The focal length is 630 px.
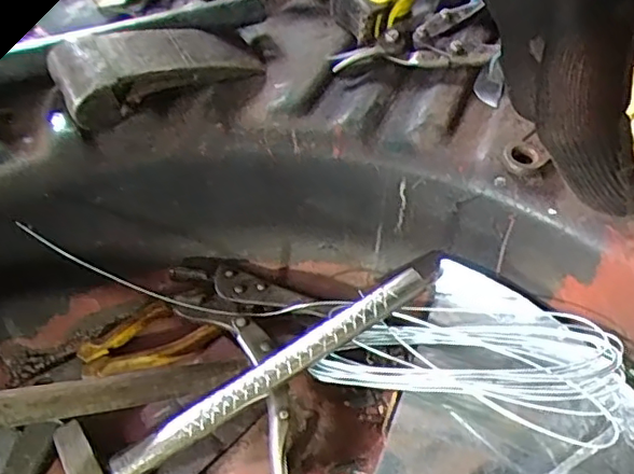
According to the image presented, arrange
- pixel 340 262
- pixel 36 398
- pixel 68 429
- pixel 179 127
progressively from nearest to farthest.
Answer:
pixel 36 398 → pixel 68 429 → pixel 179 127 → pixel 340 262

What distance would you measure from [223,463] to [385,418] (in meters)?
0.124

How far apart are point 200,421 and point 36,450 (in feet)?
0.377

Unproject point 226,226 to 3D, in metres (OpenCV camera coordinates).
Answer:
(-0.075, -0.009, 0.522)

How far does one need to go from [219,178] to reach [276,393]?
172 mm

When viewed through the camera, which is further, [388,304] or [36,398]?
[388,304]

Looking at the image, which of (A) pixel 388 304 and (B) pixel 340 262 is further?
(B) pixel 340 262

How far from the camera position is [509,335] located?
455 mm

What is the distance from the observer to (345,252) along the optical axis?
1.754 feet

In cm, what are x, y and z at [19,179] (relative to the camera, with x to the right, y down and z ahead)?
(-21.1, -4.1, 44.6)

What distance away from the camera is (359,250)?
0.529m

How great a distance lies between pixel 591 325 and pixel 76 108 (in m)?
0.398

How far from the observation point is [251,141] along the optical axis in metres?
0.482

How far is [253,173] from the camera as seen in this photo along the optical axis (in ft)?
1.618

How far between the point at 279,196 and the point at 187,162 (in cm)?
7.9

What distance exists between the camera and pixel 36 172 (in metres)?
0.447

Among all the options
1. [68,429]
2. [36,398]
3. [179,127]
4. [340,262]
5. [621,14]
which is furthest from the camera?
[340,262]

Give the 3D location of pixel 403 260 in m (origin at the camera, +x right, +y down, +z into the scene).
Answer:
(0.072, 0.019, 0.519)

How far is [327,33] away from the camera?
567 millimetres

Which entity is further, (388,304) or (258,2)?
(258,2)

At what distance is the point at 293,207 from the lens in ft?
1.693

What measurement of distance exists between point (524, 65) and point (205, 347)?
362 millimetres

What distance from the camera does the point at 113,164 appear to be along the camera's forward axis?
18.16 inches
